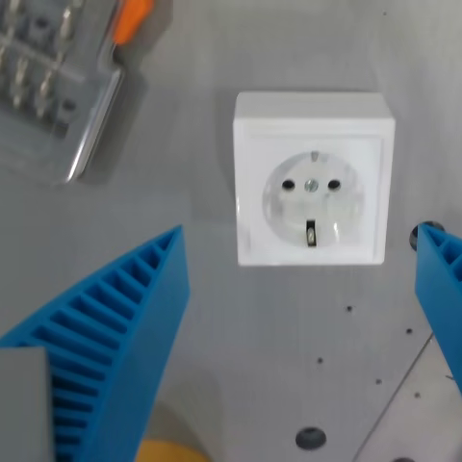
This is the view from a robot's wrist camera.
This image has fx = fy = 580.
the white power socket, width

Probably around 6.1 cm.

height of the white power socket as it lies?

Its top is 5.1 cm up.

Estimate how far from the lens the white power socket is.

I'd say 23.7 cm.

